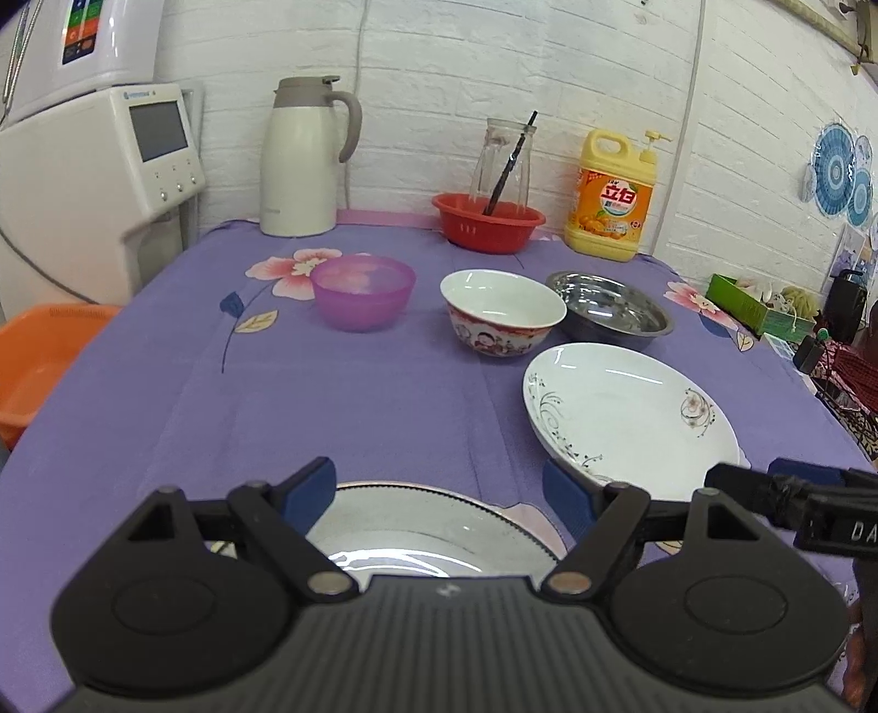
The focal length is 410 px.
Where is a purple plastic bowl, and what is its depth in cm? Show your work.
Location: (373, 305)
Endpoints: (314, 292), (410, 292)
Span in the image = 410 - 314 = 96 px
Real span: about 8.5 cm
Distance from the camera = focal length * real span / span in the image = 410 * 8.5 / 96 = 36.3 cm
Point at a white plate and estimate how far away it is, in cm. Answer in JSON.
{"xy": [614, 412], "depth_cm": 31.6}
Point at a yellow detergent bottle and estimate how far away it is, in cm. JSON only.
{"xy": [614, 184], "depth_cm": 62.5}
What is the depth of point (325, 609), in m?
0.052
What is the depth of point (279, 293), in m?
0.407
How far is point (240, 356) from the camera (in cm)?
31.0
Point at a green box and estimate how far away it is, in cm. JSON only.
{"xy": [724, 290], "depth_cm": 85.1}
